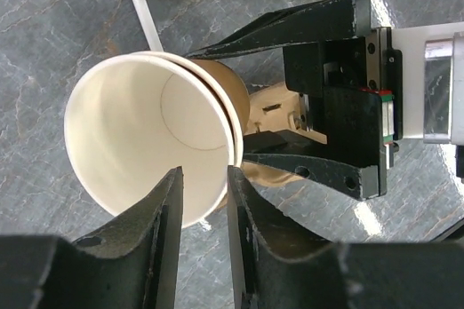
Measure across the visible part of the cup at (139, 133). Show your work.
Real size ≈ 9.1 cm
Edges: (64, 121), (242, 151)
Size in pixels = √((242 - 64)² + (151 - 121)²) = 181 px
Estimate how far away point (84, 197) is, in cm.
37.5
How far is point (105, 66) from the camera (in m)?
0.16
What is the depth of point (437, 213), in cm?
46.1
